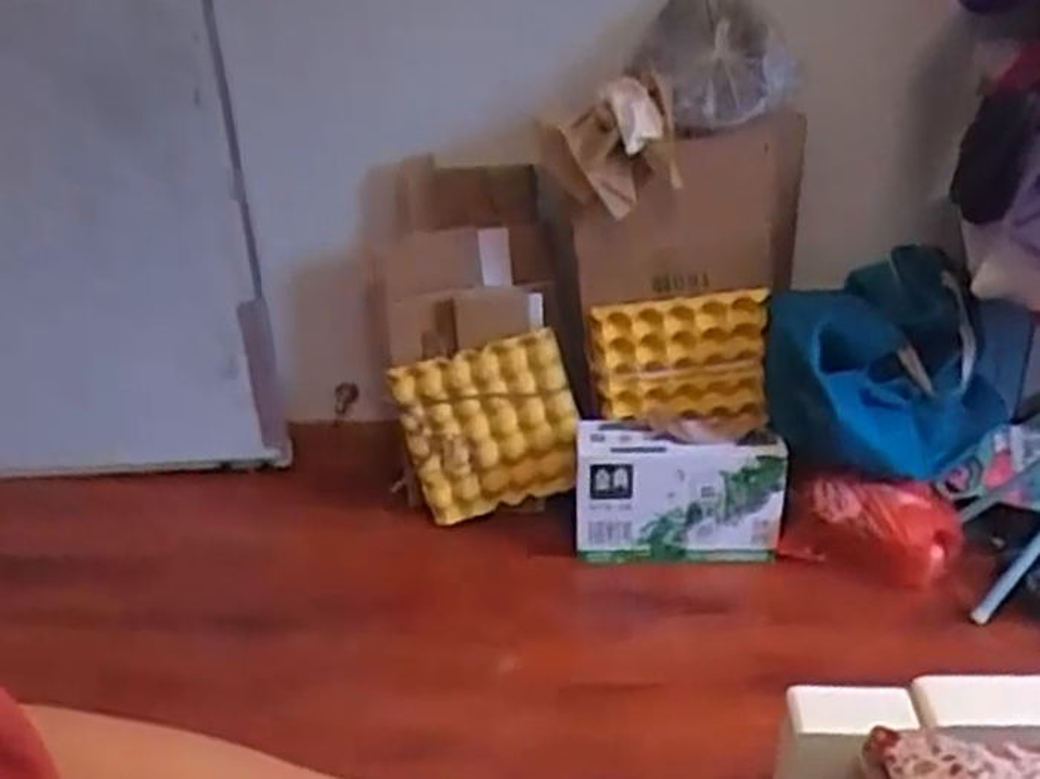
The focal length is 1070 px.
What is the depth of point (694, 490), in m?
1.677
